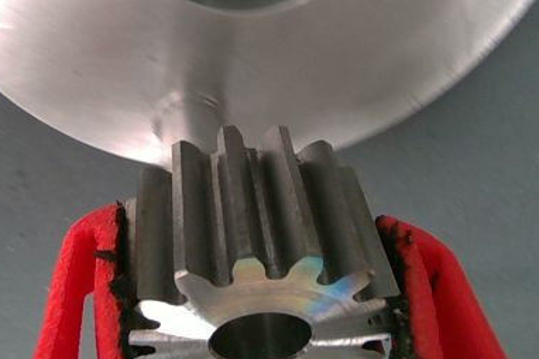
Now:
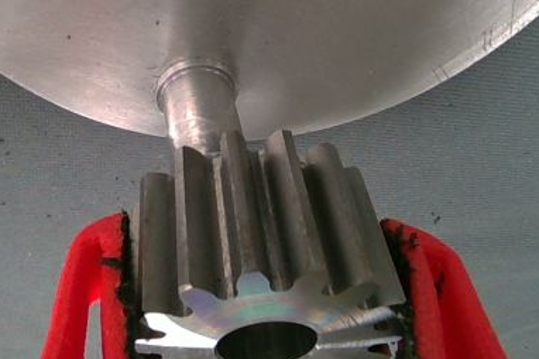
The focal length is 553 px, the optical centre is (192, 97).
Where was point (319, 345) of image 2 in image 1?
on the gripper
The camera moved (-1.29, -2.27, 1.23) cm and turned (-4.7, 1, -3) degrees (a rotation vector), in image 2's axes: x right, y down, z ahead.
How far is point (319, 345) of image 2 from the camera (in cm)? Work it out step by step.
In image 1: it moves with the camera, so can't triangulate
Depth by eye ≈ 8.3 cm
